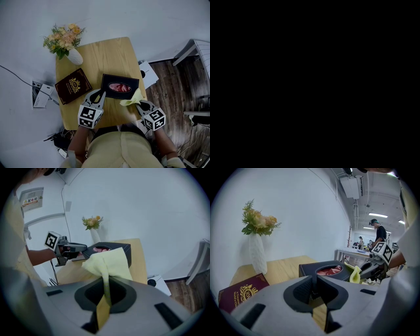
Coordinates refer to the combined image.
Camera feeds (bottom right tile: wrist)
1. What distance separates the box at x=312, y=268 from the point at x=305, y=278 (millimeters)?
approximately 63 millimeters
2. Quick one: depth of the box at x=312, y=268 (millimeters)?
approximately 152 millimeters
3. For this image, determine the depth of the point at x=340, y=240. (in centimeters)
approximately 135.7 centimeters
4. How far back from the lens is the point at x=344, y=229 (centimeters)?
approximately 150.0 centimeters
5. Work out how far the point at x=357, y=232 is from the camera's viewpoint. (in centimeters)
approximately 297.2 centimeters
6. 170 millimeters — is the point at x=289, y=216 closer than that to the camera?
no
